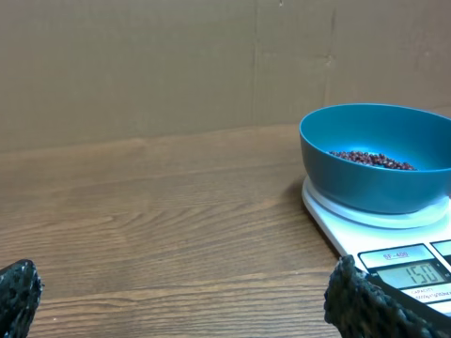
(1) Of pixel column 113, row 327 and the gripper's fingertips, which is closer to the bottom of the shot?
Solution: pixel column 113, row 327
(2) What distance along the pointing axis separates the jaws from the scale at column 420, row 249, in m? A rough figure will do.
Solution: 0.15 meters
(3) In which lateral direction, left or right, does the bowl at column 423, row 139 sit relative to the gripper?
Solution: right
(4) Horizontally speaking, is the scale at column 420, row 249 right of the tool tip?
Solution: yes
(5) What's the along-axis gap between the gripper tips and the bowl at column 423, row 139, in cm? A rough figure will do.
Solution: 27 centimeters
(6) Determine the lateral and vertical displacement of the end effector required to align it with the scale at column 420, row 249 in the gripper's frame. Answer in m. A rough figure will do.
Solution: right: 0.22 meters / down: 0.12 meters
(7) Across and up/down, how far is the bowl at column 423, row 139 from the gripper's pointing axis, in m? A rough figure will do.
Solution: right: 0.28 meters / down: 0.05 meters
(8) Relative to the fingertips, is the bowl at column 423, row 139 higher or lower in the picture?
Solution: higher
